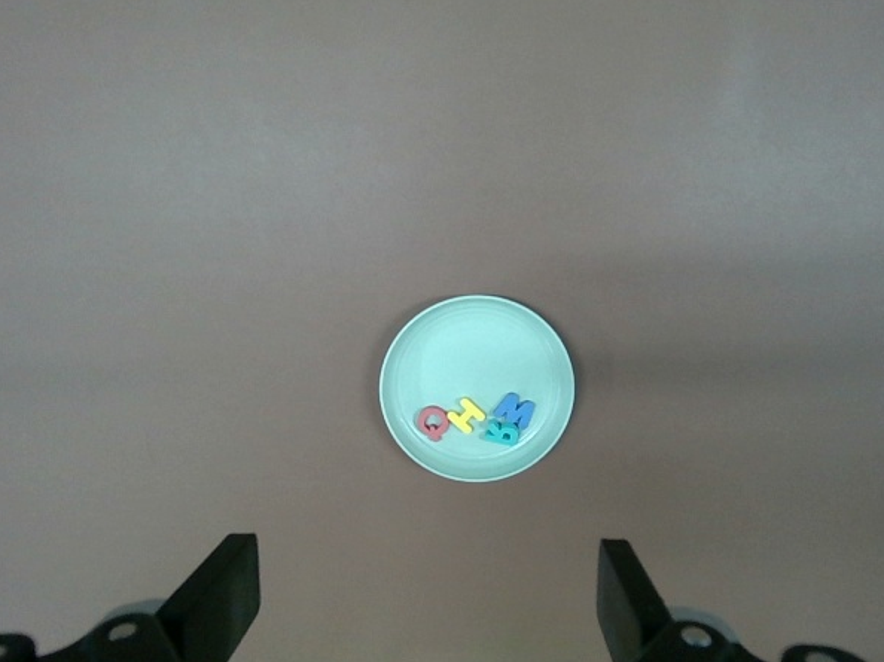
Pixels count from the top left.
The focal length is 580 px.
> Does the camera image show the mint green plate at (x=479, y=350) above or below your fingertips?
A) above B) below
A) above
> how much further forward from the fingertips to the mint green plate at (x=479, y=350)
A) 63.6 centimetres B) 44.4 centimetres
B) 44.4 centimetres
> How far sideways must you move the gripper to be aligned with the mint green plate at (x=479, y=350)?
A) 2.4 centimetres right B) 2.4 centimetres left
A) 2.4 centimetres right
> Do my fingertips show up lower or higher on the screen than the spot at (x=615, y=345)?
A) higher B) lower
B) lower
